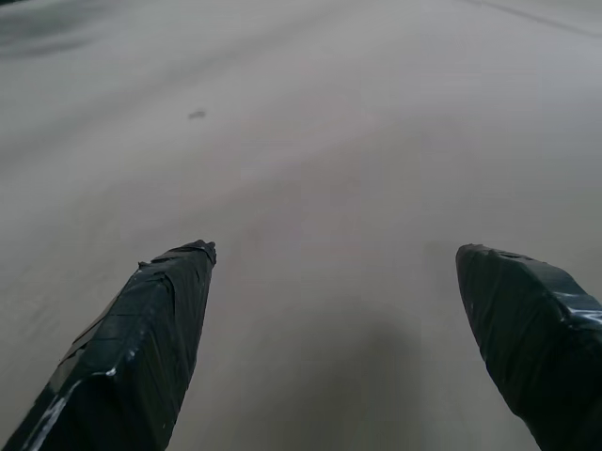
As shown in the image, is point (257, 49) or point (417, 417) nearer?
point (417, 417)

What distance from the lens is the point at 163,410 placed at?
65mm

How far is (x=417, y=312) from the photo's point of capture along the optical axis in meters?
0.11

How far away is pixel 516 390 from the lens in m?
0.07

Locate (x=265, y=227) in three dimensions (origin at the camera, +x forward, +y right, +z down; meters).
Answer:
(0.136, -0.011, 0.001)

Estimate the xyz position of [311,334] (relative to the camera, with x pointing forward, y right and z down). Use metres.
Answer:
(0.107, 0.004, 0.032)

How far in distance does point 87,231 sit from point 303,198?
8.7cm

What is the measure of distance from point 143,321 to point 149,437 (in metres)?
0.02

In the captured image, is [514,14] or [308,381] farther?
[514,14]

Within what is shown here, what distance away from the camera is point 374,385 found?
0.09 m

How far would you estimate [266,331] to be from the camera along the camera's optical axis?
10.7 centimetres

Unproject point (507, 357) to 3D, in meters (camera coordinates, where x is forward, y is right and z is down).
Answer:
(0.073, 0.042, 0.027)

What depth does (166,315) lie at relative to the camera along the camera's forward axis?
0.07m

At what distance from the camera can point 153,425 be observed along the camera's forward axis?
61 mm

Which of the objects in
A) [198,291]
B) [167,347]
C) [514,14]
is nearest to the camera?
[167,347]

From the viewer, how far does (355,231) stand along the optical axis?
0.13 meters

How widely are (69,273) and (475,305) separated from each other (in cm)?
13.4

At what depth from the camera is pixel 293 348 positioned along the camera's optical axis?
104 millimetres

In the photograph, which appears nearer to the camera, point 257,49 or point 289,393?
point 289,393

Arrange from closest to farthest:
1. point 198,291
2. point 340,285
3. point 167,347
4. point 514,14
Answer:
point 167,347
point 198,291
point 340,285
point 514,14

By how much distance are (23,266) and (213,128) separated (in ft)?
0.33

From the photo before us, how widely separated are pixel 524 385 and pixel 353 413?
39mm
